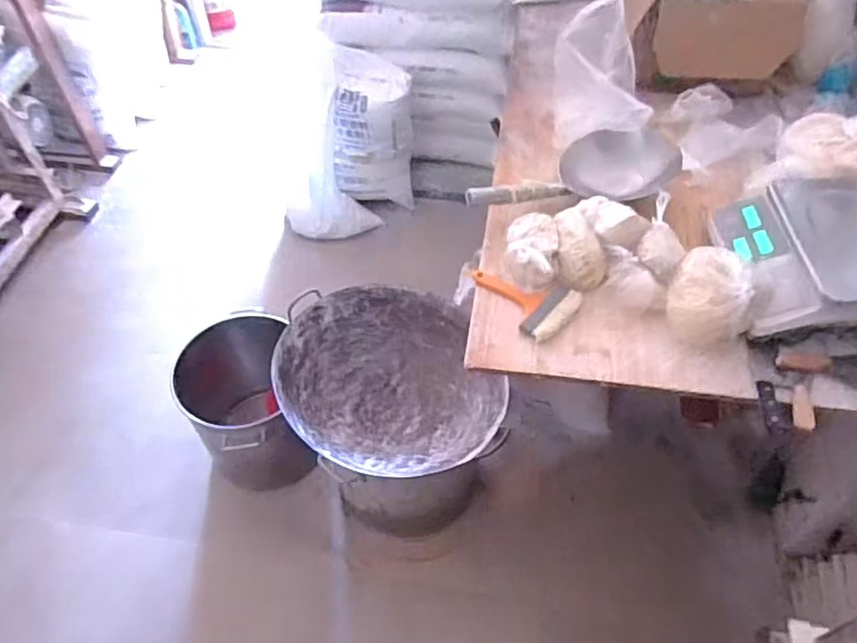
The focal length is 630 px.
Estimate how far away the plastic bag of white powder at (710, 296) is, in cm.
109.2
